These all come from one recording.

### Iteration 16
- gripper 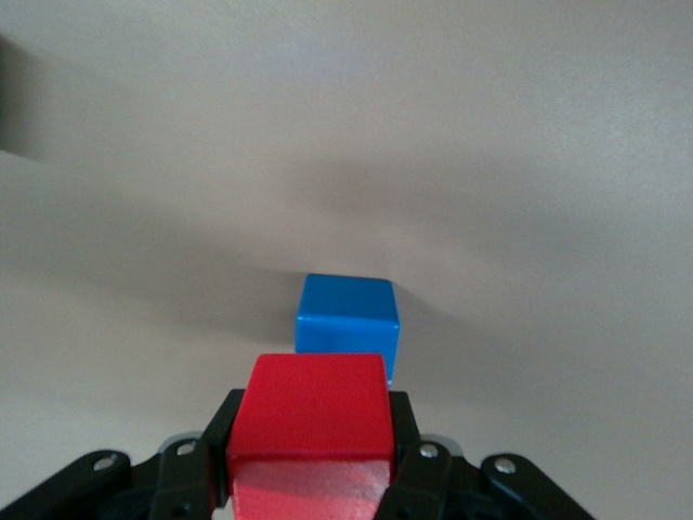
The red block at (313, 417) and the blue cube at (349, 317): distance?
76mm
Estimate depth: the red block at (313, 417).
131mm

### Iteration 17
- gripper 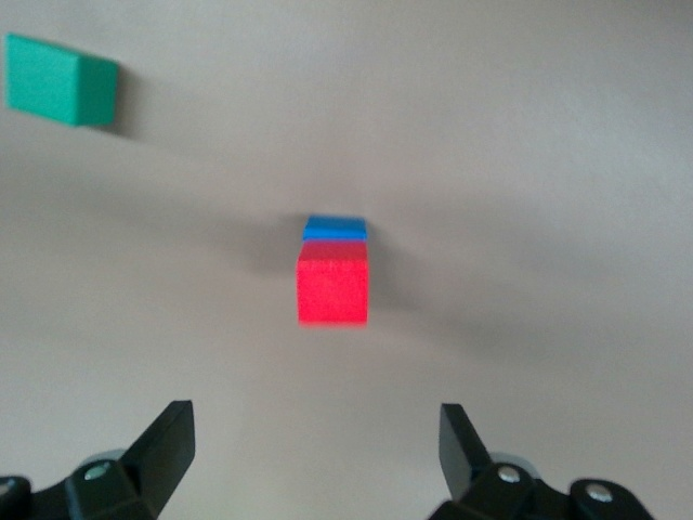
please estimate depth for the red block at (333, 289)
287mm
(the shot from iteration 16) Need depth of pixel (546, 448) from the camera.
293mm
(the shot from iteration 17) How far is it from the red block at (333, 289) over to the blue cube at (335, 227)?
66mm
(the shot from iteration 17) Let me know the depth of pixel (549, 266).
384mm
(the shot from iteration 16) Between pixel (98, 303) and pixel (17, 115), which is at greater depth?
Pixel (98, 303)
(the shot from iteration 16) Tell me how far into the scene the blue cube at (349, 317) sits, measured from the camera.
203mm
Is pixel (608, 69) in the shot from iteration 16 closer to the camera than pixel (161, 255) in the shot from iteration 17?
Yep
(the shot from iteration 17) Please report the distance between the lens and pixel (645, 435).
451mm
